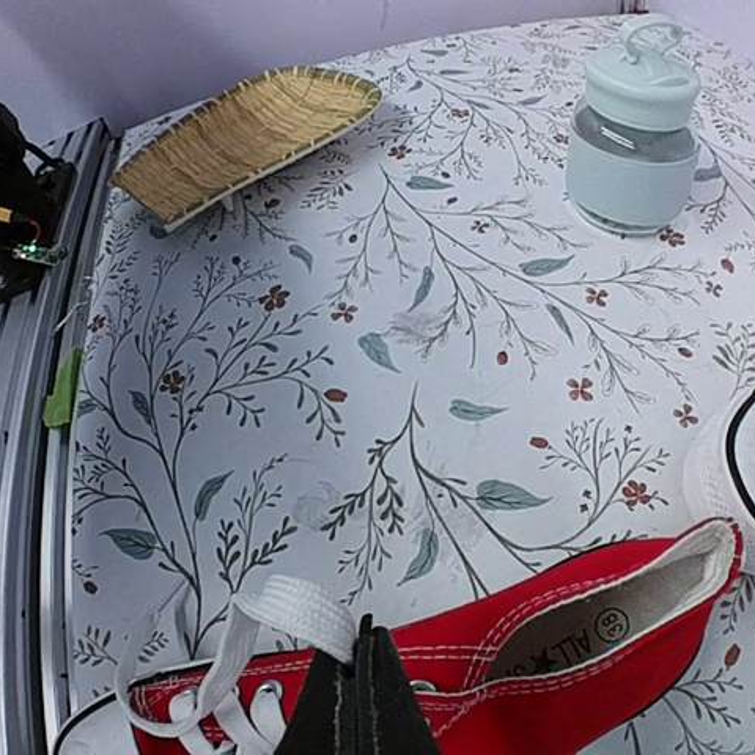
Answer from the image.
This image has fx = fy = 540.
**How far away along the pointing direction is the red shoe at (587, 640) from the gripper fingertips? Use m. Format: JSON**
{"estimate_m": 0.041}

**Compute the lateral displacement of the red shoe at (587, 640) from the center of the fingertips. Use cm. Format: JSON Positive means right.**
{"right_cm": 8.2}

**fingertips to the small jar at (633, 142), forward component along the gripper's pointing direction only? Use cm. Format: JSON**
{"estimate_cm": 20.9}

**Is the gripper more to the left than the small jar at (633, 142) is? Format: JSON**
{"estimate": true}

